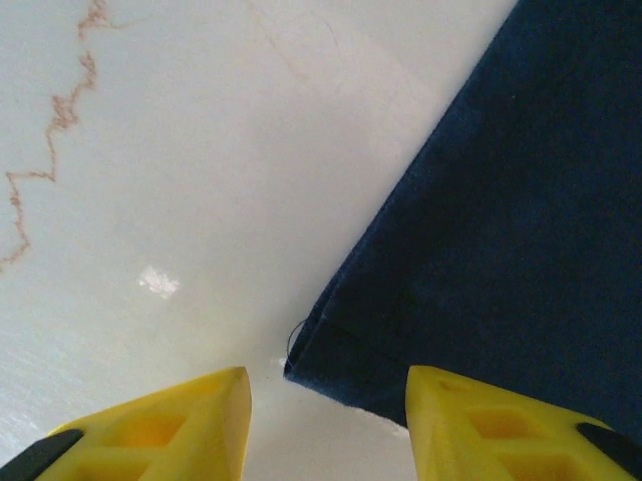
What's the camera's distance to point (506, 325) in inches? Roughly is fine. Don't use digits. Answer: four inches
Would you say point (212, 54) lies more than 1.8 inches from where the camera is? Answer: yes
Estimate how far from the lens point (103, 355) is. Use inches. Roughly is fine. Don't use digits. Answer: four inches
For this image, determine the depth of point (367, 281). Use inches. Roughly is fine. Don't use digits. Answer: four inches
Depth to point (117, 159), please. Use inches. Roughly is fine. Don't use digits. Answer: four inches
i need the depth for point (219, 264)
Use inches. Roughly is fine. Don't use digits. Answer: four inches
Distance from point (219, 264) to point (506, 325) in inches? Roughly is fine. Don't use digits. Answer: three inches
